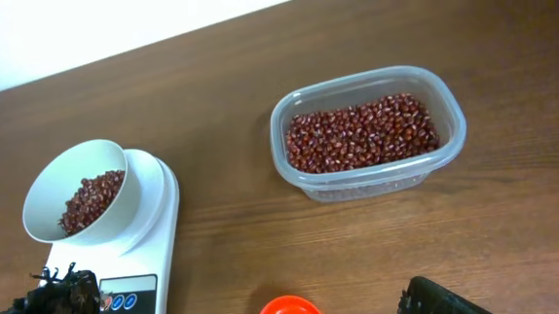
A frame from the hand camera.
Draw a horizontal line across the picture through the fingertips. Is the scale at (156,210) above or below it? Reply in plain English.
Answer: The scale at (156,210) appears above the fingertips in the picture.
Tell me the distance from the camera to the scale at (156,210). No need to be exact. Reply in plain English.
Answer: Somewhere near 0.34 m.
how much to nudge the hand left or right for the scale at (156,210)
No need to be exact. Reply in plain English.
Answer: 0.11 m to the left to line up with the scale at (156,210).
